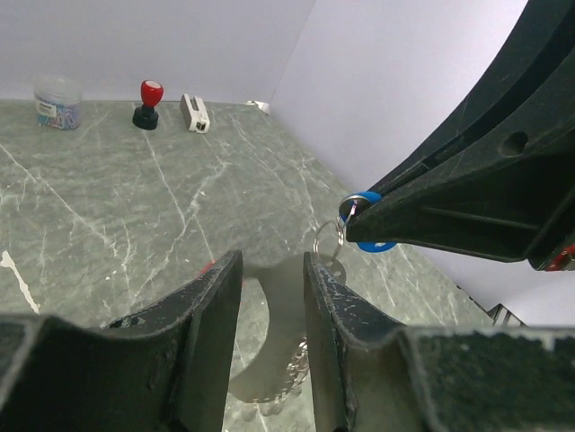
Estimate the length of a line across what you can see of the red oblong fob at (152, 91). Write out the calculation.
Physical size ≈ 4.1 cm
Edge pixels: (152, 81), (152, 107)
Apparent size = 107 - 81 = 26 px
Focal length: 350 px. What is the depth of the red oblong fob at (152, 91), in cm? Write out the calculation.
Depth = focal length * physical size / apparent size = 350 * 4.1 / 26 = 55.2 cm
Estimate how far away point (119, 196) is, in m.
0.466
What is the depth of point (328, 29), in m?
0.782
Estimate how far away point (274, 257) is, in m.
0.510
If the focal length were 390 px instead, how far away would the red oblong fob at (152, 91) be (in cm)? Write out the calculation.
Depth = focal length * physical size / apparent size = 390 * 4.1 / 26 = 61.5 cm
